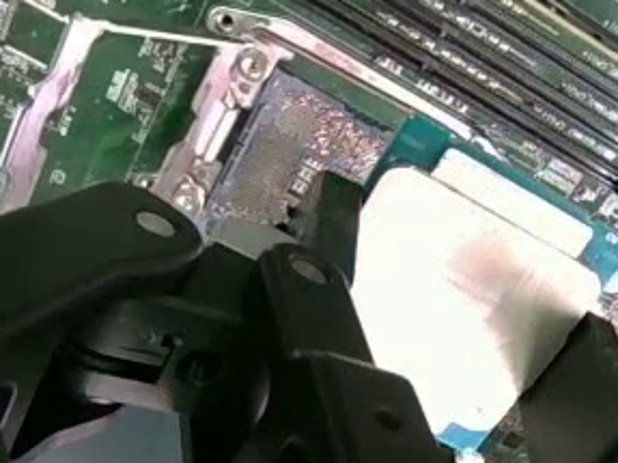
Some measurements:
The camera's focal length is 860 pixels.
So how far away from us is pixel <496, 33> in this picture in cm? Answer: 24.1 cm
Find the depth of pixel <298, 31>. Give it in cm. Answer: 24.8 cm
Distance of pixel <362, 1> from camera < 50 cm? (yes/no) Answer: yes
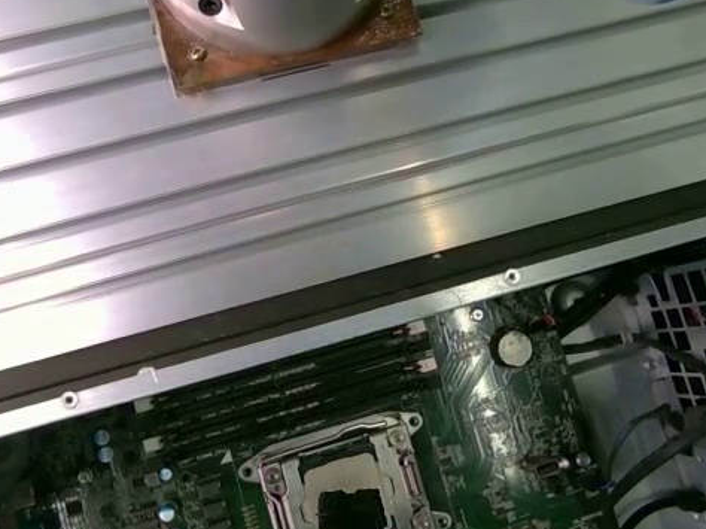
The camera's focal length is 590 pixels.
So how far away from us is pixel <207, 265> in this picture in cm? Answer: 35.1 cm
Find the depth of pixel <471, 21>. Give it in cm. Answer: 39.7 cm
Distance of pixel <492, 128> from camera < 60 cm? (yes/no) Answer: yes
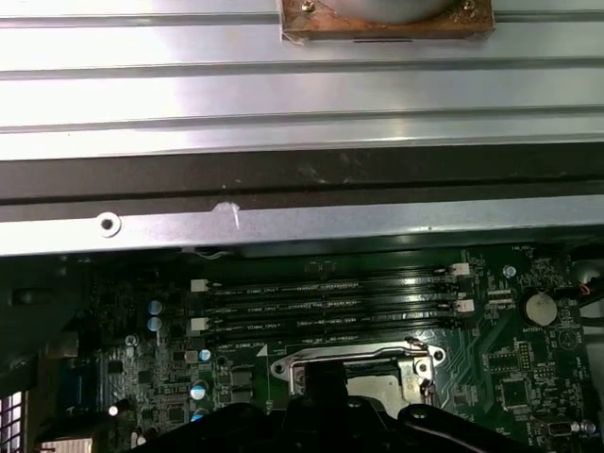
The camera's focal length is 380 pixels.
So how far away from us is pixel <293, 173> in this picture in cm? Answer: 7.6 cm
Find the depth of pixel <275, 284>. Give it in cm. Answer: 22.1 cm
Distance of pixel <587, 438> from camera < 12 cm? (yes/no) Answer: no
